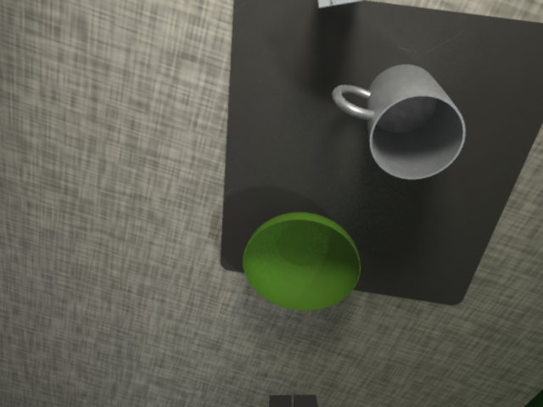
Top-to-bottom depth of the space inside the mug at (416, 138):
10.7 cm
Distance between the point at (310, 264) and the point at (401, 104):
26.6 cm
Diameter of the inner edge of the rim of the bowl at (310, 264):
15.6 cm
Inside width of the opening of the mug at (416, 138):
8.4 cm
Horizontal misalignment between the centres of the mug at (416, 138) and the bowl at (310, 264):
24.5 cm
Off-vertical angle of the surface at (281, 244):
89°
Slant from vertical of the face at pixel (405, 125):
90°
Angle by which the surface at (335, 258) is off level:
29°
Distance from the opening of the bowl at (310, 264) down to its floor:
5.0 cm
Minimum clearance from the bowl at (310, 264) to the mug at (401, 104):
12.3 cm
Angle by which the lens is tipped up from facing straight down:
32°
